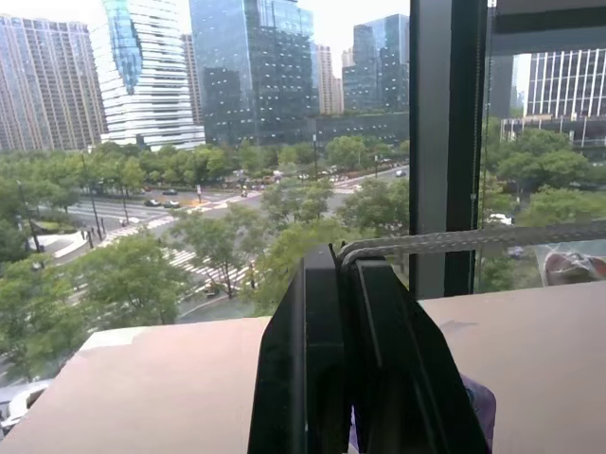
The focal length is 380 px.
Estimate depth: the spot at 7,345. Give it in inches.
Around 34.3in
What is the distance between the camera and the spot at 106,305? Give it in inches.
Around 35.0in
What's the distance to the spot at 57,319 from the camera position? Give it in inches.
Around 34.7in
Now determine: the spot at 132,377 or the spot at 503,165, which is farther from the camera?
The spot at 503,165
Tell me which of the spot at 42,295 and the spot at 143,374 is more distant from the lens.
The spot at 42,295
